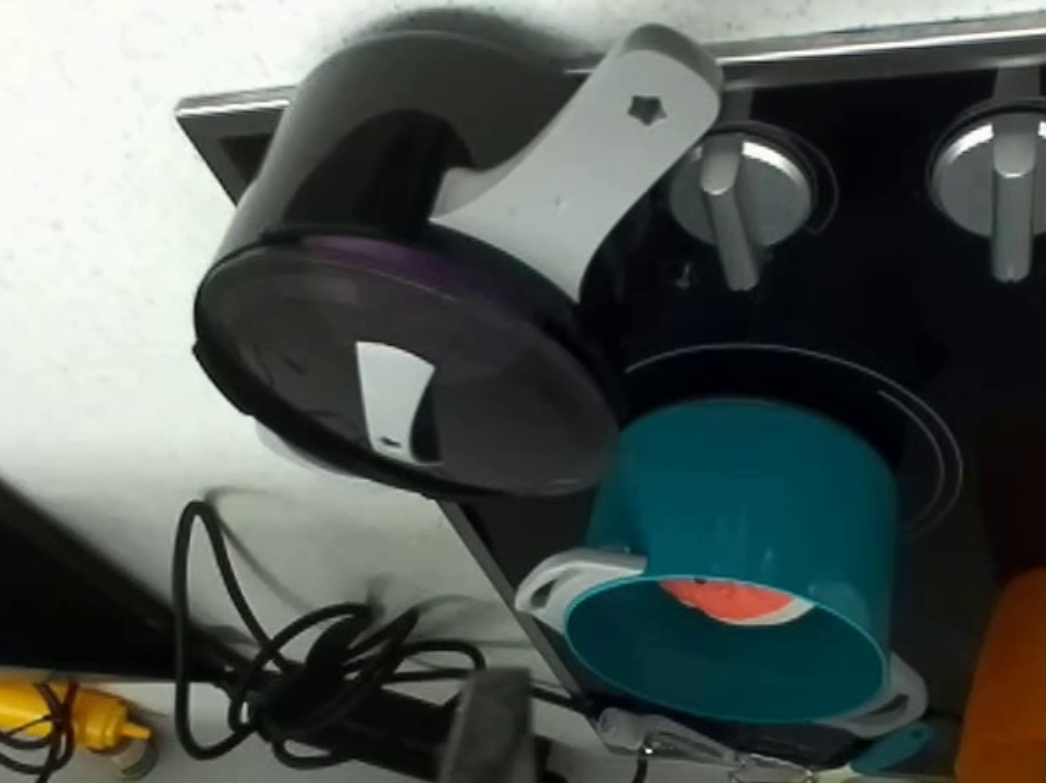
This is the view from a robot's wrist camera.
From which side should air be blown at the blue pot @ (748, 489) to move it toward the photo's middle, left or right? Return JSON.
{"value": "right"}

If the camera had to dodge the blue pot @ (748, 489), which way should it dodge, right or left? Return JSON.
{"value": "left"}

